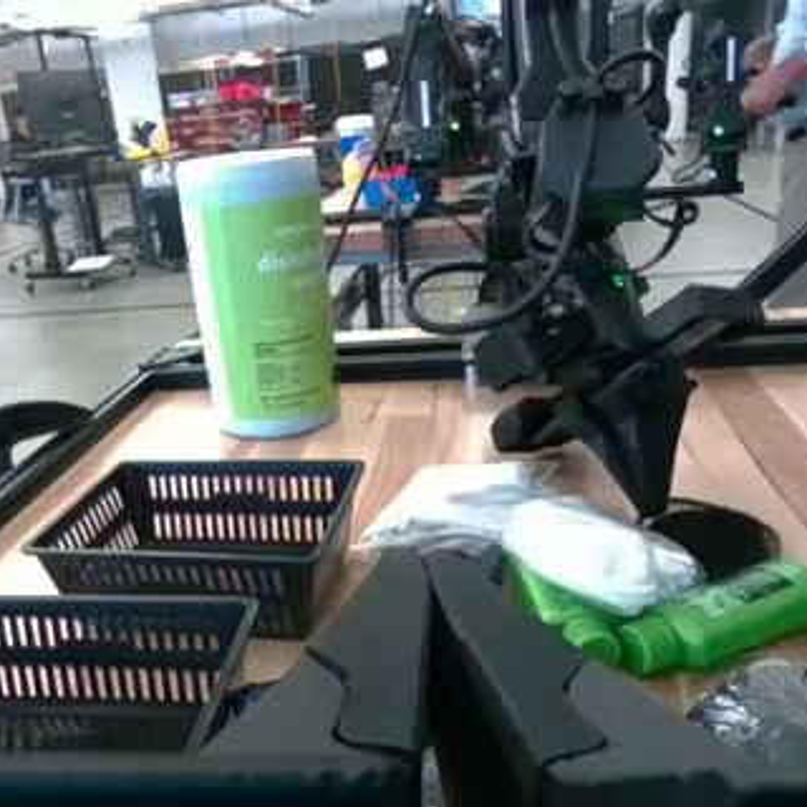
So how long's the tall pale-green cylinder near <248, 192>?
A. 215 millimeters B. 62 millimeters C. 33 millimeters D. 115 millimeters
A
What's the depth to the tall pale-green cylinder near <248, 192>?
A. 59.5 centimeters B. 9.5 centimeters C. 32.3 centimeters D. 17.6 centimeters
A
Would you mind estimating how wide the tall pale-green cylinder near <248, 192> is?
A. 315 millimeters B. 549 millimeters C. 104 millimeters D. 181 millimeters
C
